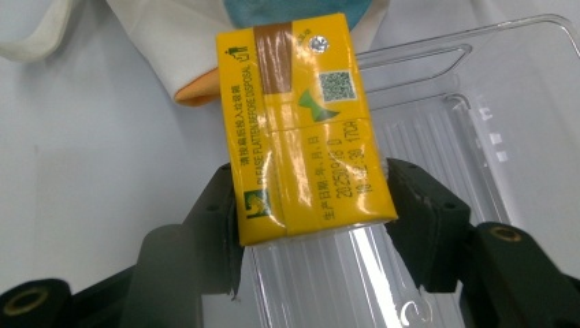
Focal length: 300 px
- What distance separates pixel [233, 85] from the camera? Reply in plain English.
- It's 9cm away.
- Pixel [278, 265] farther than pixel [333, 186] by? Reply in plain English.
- by 10cm
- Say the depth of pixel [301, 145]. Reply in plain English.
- About 8cm from the camera.
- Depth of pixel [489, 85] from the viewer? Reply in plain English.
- Roughly 21cm.
